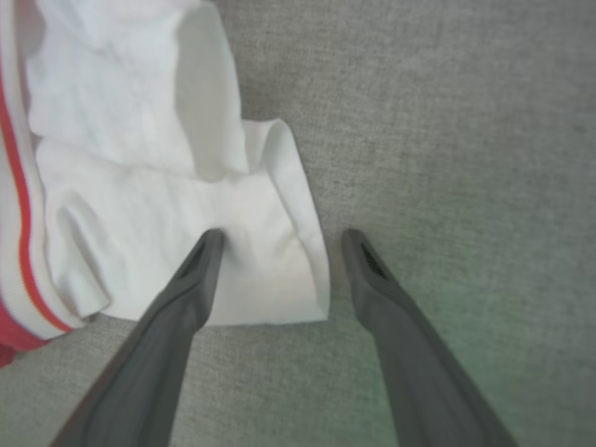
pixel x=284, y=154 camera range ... 10 cm
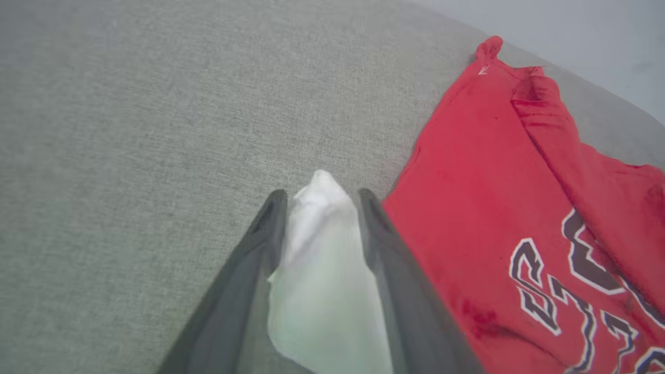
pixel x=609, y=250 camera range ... 19 cm
